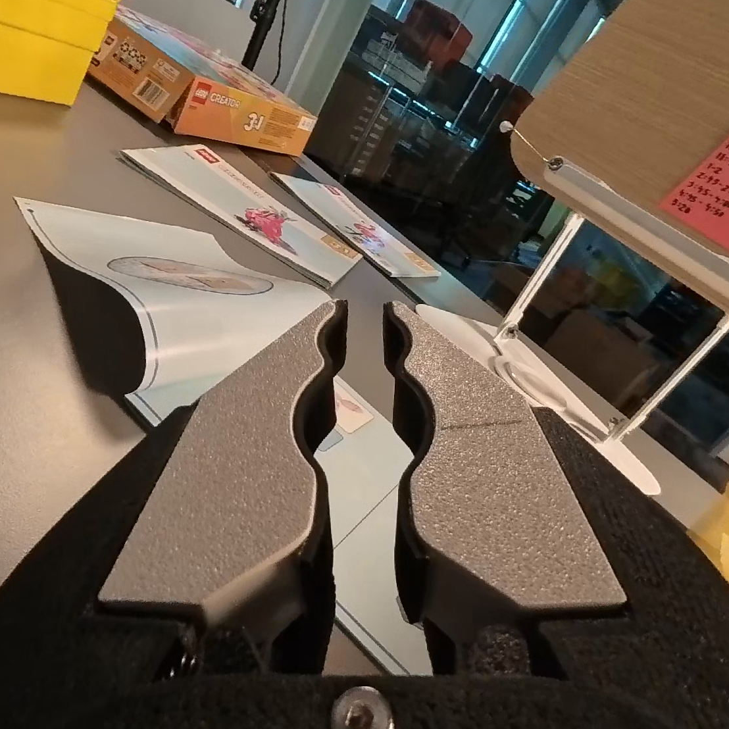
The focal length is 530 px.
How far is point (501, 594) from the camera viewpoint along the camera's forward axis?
6.5 cm

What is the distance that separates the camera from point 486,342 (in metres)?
0.513

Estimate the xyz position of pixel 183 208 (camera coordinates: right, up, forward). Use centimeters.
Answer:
(-13.7, 11.8, 40.0)

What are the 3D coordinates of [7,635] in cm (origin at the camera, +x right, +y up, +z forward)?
(-4.1, -3.1, 6.2)

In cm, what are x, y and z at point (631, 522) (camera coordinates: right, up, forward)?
(3.7, -2.2, 7.4)

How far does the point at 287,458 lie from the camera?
0.085 m

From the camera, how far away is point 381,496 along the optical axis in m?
0.251

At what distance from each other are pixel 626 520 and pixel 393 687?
0.136 ft

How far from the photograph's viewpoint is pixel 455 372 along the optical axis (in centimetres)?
10.5

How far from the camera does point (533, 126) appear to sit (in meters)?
0.461

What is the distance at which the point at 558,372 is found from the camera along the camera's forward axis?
566 millimetres

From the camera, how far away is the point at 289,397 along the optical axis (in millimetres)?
98

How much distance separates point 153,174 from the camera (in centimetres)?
41.3
